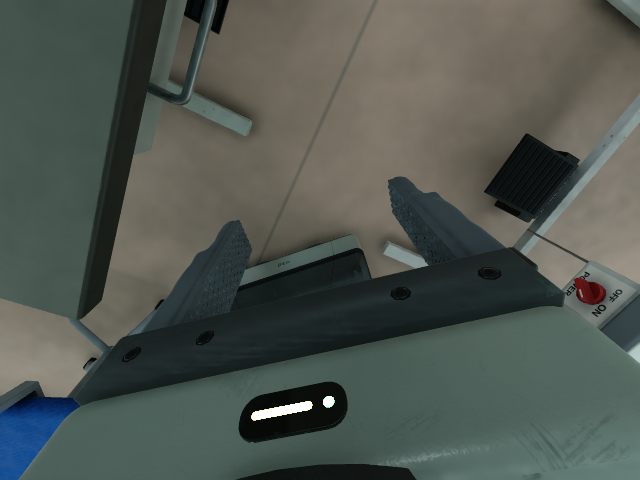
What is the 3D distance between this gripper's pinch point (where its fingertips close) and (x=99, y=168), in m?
0.190

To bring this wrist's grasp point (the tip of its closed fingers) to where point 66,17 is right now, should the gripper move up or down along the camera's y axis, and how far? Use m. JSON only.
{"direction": "up", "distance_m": 0.135}

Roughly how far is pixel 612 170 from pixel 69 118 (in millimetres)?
1552

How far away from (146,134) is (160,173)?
2.579 ft

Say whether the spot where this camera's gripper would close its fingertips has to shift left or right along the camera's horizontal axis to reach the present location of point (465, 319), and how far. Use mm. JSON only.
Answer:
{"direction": "right", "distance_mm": 32}

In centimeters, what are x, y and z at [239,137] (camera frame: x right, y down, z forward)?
(-27.1, -34.5, 95.7)

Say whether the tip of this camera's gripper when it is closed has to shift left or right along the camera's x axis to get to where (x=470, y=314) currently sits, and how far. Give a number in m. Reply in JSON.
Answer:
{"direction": "right", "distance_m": 0.033}

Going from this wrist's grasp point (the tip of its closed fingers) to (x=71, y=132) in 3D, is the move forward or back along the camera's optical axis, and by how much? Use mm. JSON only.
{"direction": "forward", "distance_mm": 36}

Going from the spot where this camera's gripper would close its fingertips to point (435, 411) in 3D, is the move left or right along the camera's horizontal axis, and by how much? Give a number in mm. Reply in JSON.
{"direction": "right", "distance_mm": 20}

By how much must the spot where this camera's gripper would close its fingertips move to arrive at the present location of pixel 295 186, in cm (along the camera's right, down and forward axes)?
(-8.7, -17.9, 85.0)

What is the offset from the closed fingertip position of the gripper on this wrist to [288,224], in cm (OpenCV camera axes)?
(-11.9, -4.4, 91.0)

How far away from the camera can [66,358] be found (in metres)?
1.317

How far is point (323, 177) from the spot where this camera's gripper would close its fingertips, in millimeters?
867

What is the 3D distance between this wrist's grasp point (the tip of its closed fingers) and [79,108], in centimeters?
20.0

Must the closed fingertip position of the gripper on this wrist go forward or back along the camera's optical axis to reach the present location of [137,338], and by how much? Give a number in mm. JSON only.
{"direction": "back", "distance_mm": 105}

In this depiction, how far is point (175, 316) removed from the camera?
10.5 cm

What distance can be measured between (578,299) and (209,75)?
3.428ft

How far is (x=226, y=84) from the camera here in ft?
2.921

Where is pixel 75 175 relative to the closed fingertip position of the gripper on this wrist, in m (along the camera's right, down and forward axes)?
(-0.200, -0.038, 0.050)

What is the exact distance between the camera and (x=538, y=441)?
37 mm
